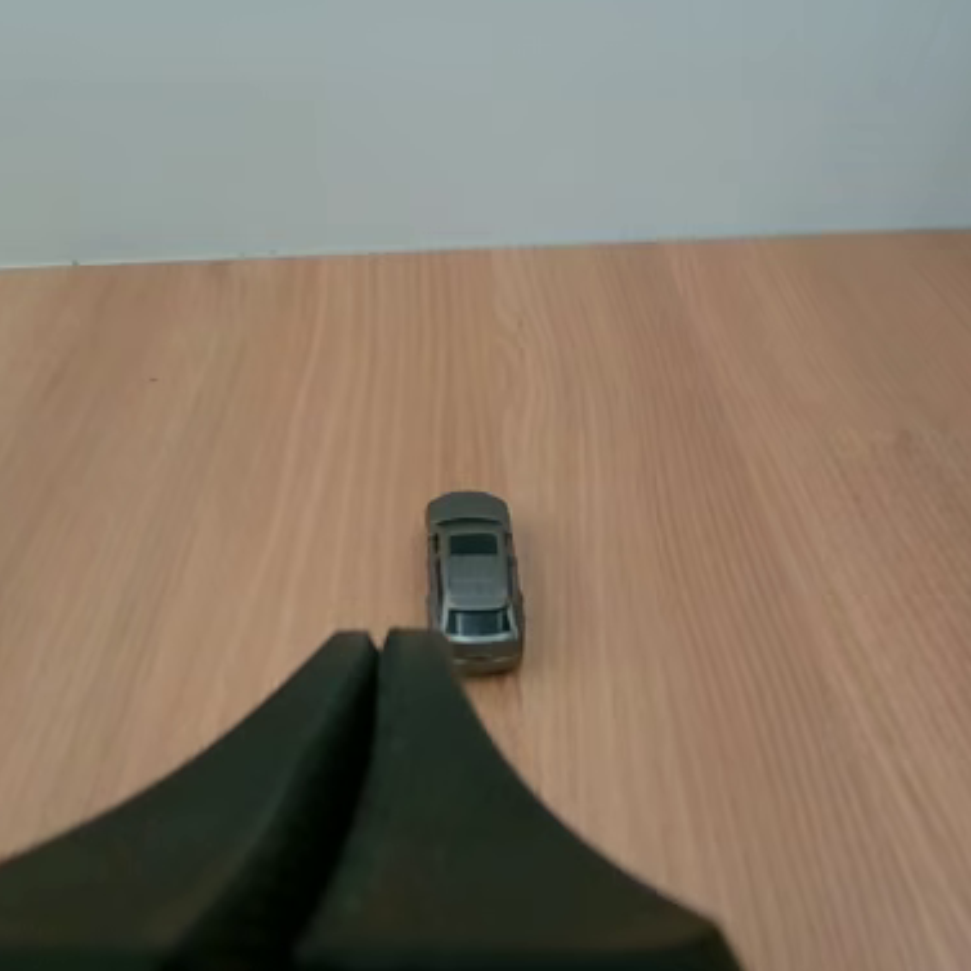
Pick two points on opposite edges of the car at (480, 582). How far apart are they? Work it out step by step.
Physical size ≈ 2.6 cm
Endpoints: (427, 584), (517, 581)
Size in the image = √((517 - 427)² + (584 - 581)²) = 90 px
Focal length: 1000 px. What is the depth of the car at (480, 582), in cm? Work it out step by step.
Distance = focal length × physical size / size in the image = 1000 × 2.6 / 90 = 28.9 cm
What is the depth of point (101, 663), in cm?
28.1
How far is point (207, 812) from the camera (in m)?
0.07
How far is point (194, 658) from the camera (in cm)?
28.2
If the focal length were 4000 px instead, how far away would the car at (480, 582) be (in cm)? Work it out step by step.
Distance = focal length × physical size / size in the image = 4000 × 2.6 / 90 = 115.6 cm
